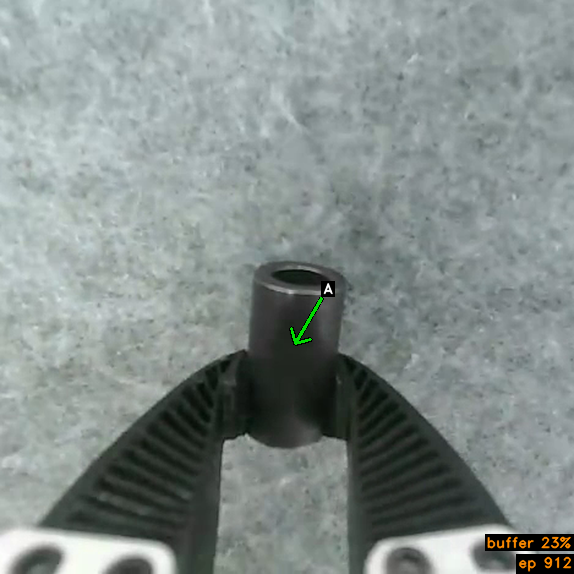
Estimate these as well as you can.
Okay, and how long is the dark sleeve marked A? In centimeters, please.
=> around 4.0 cm
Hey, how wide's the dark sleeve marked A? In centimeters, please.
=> Approximately 2.0 cm.
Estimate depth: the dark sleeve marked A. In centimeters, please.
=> 11.3 cm or so.
